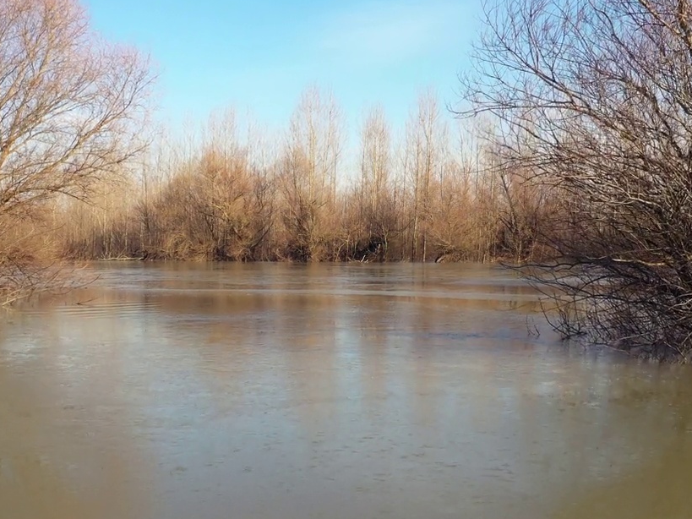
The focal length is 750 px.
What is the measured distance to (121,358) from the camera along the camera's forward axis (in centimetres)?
788

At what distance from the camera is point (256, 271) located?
30.1 meters

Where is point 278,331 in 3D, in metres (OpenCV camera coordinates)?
(-0.93, 0.99, 10.29)

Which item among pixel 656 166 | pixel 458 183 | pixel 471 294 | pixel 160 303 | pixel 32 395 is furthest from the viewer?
pixel 458 183

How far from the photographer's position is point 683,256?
786 centimetres

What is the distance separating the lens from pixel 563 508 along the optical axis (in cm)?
385

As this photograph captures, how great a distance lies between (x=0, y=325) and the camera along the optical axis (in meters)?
10.6

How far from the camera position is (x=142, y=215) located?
47852mm

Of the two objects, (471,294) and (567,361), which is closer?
(567,361)

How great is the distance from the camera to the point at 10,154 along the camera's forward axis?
1426 centimetres

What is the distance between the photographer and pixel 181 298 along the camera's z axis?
52.0 ft

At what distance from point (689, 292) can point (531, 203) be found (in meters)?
9.84

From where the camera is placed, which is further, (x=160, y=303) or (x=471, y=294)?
(x=471, y=294)

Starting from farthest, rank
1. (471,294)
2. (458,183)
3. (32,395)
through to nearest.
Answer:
(458,183), (471,294), (32,395)

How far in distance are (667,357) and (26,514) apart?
6.99 metres

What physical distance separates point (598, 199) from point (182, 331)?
18.2 feet

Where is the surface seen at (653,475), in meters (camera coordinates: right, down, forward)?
(1.74, 1.23, 4.42)

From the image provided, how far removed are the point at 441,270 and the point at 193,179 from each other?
67.6 ft

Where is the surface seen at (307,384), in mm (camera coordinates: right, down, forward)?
(-349, 1107, 6691)

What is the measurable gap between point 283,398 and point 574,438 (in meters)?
2.24

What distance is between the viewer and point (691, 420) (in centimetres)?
573

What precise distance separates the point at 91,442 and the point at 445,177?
41.0 metres

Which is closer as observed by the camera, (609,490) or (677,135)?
(609,490)
